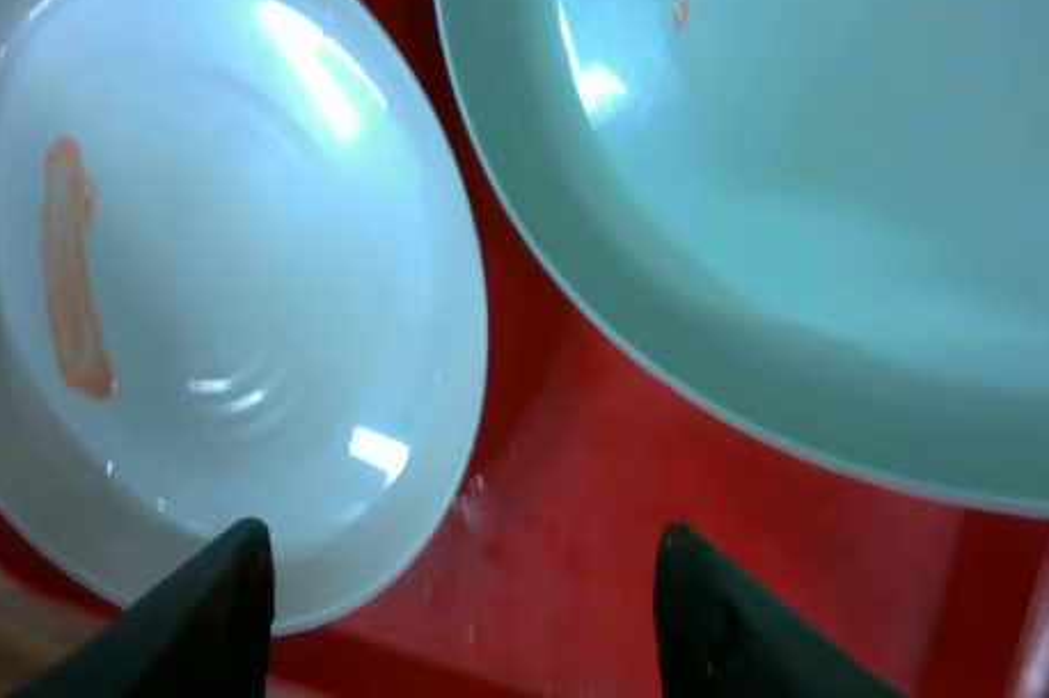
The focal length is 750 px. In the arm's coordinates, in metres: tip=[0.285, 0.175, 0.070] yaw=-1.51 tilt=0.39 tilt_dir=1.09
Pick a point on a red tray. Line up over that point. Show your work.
Red tray: pixel (935, 584)
Where the gripper would land: (580, 362)
Gap right in the image ~ 0.076 m
Gap up in the image ~ -0.039 m
Image right, in the arm's axes = (cos(yaw), sin(yaw)) = (cos(-1.51), sin(-1.51)) = (0.061, -0.998)
Image up, in the arm's axes = (-sin(yaw), cos(yaw)) = (0.998, 0.061)
Move = gap right * image right + gap up * image up = 0.076 * (0.061, -0.998) + (-0.039) * (0.998, 0.061) = (-0.034, -0.078) m
Goal = tip + move = (0.285, 0.175) + (-0.034, -0.078) = (0.251, 0.097) m
Distance to move = sqrt((-0.034)**2 + (-0.078)**2) = 0.085 m
Lined up before the move (within 0.02 m)? 0.085 >= 0.02, so no
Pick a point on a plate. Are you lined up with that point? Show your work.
Plate: pixel (182, 248)
Where the gripper would land: (580, 362)
Gap right in the image ~ -0.106 m
Gap up in the image ~ 0.019 m
Image right, in the arm's axes = (cos(yaw), sin(yaw)) = (cos(-1.51), sin(-1.51)) = (0.061, -0.998)
Image up, in the arm's axes = (-sin(yaw), cos(yaw)) = (0.998, 0.061)
Move = gap right * image right + gap up * image up = -0.106 * (0.061, -0.998) + 0.019 * (0.998, 0.061) = (0.012, 0.107) m
Goal = tip + move = (0.285, 0.175) + (0.012, 0.107) = (0.297, 0.282) m
Distance to move = sqrt(0.012**2 + 0.107**2) = 0.108 m
Lined up (within 0.02 m)? 0.108 >= 0.02, so no
